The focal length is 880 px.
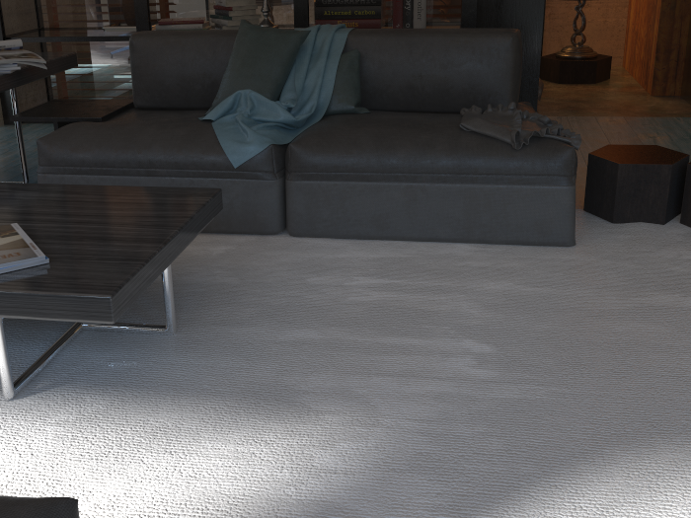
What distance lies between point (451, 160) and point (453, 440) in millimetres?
1375

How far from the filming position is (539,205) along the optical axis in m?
3.09

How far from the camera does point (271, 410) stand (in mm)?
2078

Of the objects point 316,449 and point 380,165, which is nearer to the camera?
point 316,449

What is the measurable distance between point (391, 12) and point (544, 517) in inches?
168

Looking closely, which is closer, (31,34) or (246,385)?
(246,385)

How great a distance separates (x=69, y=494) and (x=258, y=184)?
1.67 meters

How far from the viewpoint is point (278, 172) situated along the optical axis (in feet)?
10.6

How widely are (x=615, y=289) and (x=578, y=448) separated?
954mm

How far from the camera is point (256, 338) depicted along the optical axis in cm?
244

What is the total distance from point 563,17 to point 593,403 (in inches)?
343

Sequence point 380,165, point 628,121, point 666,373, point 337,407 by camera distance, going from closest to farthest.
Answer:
point 337,407, point 666,373, point 380,165, point 628,121

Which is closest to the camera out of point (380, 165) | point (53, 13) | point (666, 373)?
point (666, 373)

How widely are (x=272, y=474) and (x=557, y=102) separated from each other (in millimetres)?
6952

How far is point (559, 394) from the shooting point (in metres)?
2.14

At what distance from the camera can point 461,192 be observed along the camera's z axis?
312cm

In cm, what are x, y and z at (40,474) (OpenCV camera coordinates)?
(-65, 46, 183)

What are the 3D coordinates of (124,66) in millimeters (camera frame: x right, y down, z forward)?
(-1482, -1293, 5822)

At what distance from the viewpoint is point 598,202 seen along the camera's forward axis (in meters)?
3.43

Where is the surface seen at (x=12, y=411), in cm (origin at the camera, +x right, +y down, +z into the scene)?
(-80, 37, 206)

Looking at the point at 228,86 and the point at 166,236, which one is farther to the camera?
the point at 228,86

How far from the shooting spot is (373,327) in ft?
8.24

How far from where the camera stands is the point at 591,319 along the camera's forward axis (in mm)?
2553
